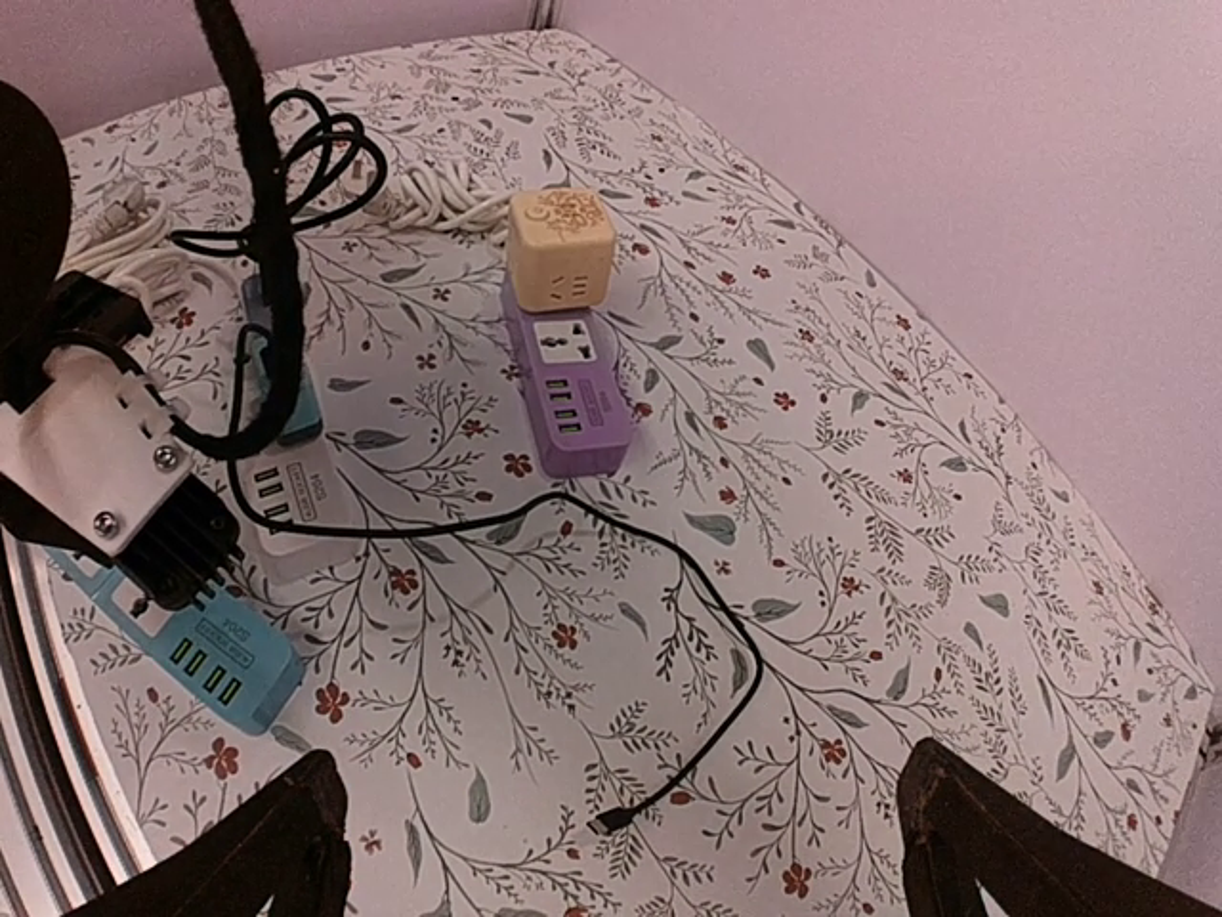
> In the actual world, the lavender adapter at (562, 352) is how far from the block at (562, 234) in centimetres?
It's about 7.2 cm.
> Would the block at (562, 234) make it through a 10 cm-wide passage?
yes
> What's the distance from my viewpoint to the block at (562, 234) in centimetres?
Its depth is about 35.5 cm.
